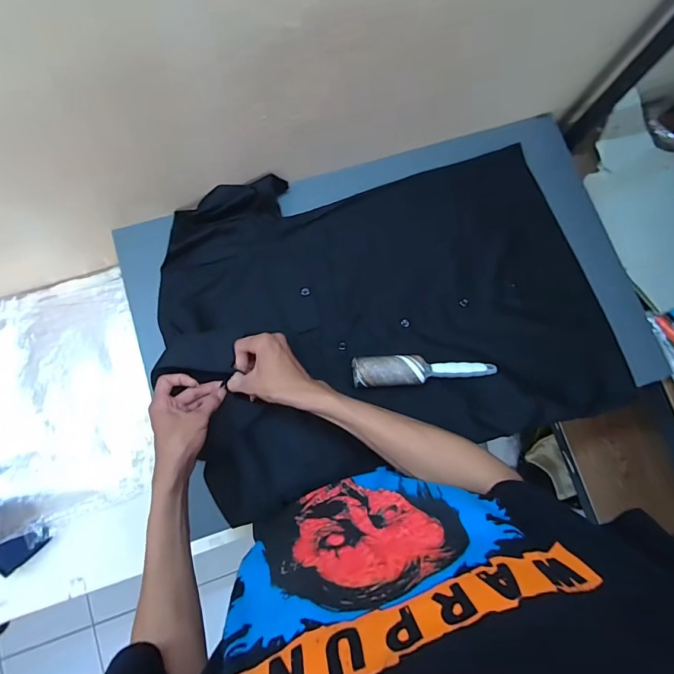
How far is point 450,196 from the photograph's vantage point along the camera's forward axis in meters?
0.713

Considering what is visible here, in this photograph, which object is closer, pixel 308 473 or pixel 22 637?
pixel 308 473

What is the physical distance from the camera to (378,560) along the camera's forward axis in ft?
1.145

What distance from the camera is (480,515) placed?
376 mm

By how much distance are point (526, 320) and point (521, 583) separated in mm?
479

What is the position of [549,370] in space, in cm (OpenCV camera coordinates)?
(34.2, 5.3, 65.4)

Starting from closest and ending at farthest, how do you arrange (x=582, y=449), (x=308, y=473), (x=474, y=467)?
(x=474, y=467) < (x=308, y=473) < (x=582, y=449)

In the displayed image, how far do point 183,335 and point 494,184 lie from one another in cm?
59.8

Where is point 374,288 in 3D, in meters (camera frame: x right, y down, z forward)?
(0.062, -0.082, 0.673)

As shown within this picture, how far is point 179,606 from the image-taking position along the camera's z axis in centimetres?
44.7

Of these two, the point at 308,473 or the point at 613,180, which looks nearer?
the point at 308,473

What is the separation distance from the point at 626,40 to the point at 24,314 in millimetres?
1122

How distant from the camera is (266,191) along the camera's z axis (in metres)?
0.632

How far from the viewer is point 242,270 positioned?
2.149 feet

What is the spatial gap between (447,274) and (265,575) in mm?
519

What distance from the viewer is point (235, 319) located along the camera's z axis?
2.067ft

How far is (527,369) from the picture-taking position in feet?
2.125

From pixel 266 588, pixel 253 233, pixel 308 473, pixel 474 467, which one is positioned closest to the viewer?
pixel 266 588

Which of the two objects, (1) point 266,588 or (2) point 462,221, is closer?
(1) point 266,588

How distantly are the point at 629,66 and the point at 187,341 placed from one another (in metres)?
0.782

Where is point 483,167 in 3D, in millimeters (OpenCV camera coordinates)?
(264, -308, 723)

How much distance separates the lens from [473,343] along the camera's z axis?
2.156ft

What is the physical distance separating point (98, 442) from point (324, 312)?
497mm
